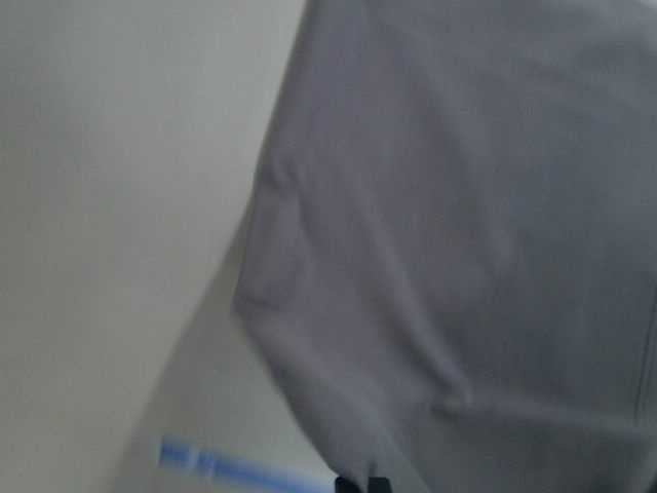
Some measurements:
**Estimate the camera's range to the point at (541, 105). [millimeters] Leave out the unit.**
356

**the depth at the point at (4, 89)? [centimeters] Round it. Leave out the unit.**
28

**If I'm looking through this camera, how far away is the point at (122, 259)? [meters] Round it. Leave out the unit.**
0.29

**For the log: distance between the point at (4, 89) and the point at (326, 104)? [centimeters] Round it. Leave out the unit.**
19

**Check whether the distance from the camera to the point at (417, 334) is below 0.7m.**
Yep.

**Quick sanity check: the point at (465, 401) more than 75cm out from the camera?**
Nope.

